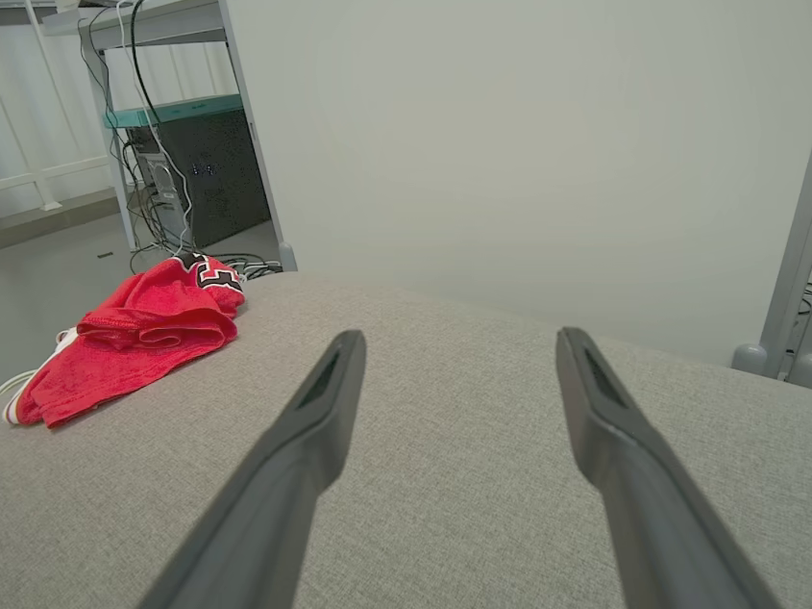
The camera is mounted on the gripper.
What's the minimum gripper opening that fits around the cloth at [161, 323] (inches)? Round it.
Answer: ~3 inches.
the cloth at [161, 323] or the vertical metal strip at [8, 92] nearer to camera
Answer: The cloth.
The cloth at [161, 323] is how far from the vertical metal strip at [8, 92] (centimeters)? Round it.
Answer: ~249 centimeters.
